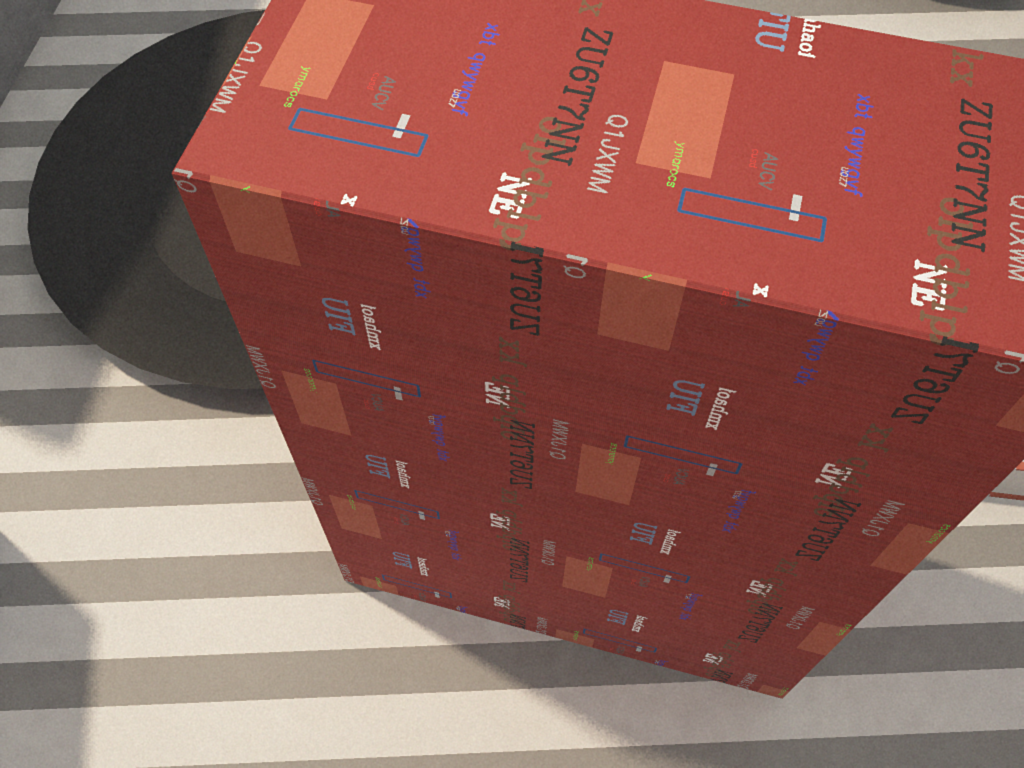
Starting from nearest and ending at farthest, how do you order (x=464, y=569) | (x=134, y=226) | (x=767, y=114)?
(x=767, y=114)
(x=464, y=569)
(x=134, y=226)

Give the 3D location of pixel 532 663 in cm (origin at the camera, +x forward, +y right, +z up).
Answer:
(33.6, 0.7, -9.2)

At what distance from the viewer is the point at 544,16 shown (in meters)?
0.188

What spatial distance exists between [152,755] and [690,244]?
0.254 m

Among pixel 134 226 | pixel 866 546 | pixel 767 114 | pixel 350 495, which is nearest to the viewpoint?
pixel 767 114

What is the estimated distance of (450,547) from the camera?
0.956 feet

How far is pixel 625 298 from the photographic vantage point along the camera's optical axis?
16.6 cm

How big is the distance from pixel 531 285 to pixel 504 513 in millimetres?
101

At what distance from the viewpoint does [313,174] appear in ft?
0.555

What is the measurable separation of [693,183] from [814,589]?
0.122 meters

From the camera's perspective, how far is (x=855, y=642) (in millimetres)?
340

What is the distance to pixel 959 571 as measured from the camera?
35.2 centimetres

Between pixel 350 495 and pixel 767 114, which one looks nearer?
pixel 767 114

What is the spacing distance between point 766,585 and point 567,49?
0.460 ft

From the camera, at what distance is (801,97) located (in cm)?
17.8

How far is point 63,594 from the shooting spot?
347mm

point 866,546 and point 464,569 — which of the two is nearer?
point 866,546

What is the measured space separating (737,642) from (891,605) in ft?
0.268

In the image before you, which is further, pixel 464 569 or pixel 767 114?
pixel 464 569

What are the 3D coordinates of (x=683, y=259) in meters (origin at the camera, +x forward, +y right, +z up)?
(0.161, 0.027, 0.020)

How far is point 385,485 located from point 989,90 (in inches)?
6.44

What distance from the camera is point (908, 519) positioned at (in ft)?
0.669

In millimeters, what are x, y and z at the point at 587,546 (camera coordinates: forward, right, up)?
(263, 19, -42)
